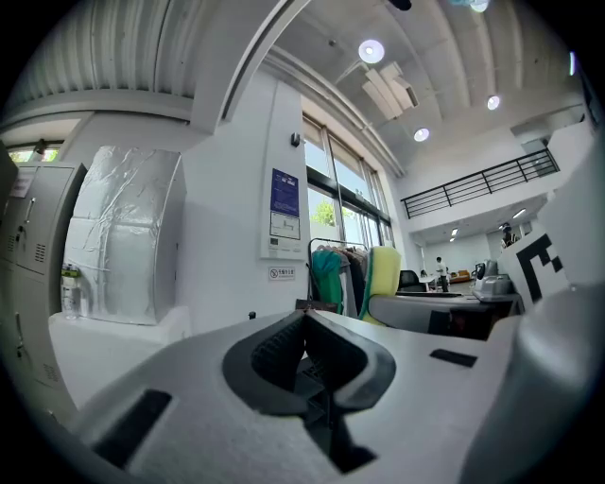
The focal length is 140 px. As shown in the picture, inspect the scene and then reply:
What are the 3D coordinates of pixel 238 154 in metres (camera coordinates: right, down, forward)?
(-0.570, -0.771, 1.100)

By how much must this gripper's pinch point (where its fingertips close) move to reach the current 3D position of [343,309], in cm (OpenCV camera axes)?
(34.3, 53.7, 102.0)

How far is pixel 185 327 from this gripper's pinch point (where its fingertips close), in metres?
0.948

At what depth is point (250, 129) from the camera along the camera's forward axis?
1.225 m

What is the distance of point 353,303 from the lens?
1122mm

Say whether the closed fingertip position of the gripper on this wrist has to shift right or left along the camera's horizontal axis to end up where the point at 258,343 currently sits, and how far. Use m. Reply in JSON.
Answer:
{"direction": "left", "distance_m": 0.030}

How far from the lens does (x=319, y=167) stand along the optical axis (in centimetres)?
241.9

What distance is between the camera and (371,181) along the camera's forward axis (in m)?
4.098

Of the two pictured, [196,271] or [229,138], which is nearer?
[196,271]

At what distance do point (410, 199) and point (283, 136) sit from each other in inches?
213.18

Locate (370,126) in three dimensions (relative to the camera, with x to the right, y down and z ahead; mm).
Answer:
(1847, -3148, 3079)

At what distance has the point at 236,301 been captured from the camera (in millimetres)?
869

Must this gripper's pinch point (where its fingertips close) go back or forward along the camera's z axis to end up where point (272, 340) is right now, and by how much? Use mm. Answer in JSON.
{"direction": "back", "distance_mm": 39}

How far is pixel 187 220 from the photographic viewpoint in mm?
774

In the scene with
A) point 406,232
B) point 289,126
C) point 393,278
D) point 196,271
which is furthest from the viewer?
point 406,232

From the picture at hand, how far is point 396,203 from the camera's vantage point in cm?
425.6

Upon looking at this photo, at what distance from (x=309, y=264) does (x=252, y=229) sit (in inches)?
22.94

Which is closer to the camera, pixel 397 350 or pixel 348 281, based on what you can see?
pixel 397 350

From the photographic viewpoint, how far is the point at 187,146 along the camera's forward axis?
0.820 m

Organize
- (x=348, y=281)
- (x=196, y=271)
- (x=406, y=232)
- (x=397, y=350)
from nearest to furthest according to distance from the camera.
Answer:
(x=397, y=350), (x=196, y=271), (x=348, y=281), (x=406, y=232)

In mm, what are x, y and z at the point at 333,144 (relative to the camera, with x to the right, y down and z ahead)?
(770, -2440, 3160)

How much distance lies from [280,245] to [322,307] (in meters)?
0.629

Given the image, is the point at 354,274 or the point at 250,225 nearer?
the point at 250,225

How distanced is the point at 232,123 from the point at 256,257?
4.447ft

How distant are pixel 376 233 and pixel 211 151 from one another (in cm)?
344.5

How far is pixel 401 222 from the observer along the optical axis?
4.051 metres

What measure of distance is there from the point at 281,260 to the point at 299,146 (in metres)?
1.445
